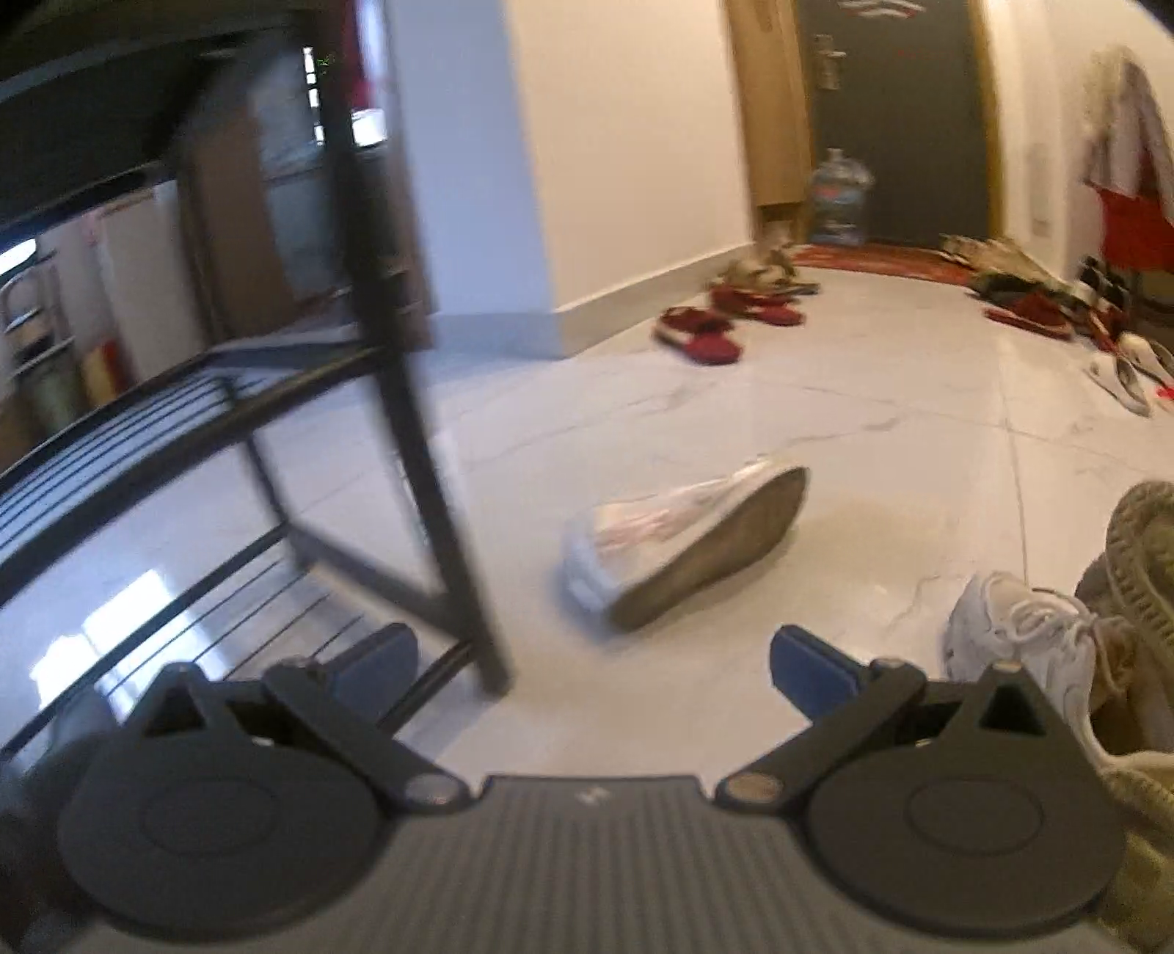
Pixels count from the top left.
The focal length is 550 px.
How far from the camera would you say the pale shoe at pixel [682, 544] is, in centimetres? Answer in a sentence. The pale shoe at pixel [682, 544] sits 39.0 centimetres from the camera.
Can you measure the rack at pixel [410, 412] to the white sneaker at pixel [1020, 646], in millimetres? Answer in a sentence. The rack at pixel [410, 412] and the white sneaker at pixel [1020, 646] sit about 378 millimetres from each other.
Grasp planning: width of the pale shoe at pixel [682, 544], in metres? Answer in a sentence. A gripper closing on the pale shoe at pixel [682, 544] needs an opening of about 0.082 metres.
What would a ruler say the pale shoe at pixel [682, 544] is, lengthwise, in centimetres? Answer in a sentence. The span of the pale shoe at pixel [682, 544] along its longest direction is 23.2 centimetres.
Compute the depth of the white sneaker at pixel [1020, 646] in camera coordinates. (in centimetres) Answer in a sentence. The white sneaker at pixel [1020, 646] has a depth from the camera of 24.7 centimetres.
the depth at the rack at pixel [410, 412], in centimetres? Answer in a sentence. The z-distance from the camera to the rack at pixel [410, 412] is 26.0 centimetres.
